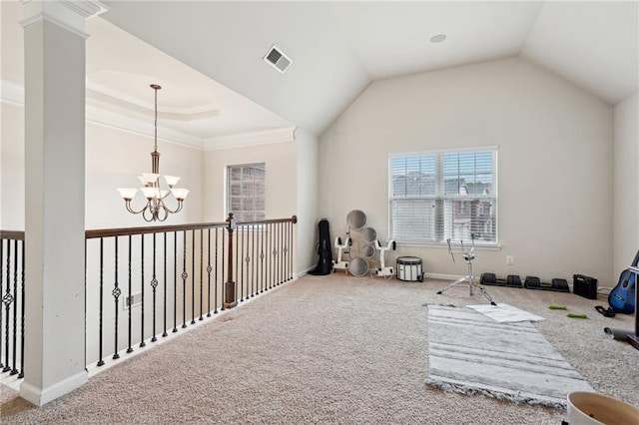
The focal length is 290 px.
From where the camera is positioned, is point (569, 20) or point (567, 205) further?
point (567, 205)

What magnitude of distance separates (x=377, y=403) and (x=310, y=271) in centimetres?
332

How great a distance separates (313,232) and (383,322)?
248 cm

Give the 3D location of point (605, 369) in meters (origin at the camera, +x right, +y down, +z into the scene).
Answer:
(1.94, 1.07, 1.97)

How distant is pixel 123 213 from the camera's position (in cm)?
418

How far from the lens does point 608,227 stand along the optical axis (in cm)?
376

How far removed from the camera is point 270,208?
4.86 meters

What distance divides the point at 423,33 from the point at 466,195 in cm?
233

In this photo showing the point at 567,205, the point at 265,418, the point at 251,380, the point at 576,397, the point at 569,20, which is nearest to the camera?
the point at 576,397

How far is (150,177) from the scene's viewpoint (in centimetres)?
317

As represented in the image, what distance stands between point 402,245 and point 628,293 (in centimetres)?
255

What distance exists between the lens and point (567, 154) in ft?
12.8

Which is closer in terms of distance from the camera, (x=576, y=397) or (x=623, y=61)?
(x=576, y=397)

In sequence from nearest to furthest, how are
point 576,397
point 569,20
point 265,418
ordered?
point 576,397
point 265,418
point 569,20

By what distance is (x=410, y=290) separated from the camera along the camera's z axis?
392cm

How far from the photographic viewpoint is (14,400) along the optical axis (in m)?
1.67

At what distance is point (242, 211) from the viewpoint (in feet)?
17.4

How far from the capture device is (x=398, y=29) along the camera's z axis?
3498 mm

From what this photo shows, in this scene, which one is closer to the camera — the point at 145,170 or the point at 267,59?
the point at 267,59

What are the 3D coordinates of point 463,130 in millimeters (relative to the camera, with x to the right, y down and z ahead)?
(2187, -1249, 4395)

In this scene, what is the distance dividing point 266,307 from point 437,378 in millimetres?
1923

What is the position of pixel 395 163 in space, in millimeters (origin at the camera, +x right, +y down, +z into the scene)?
(1275, -825, 4840)

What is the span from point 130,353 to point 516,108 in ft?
17.4
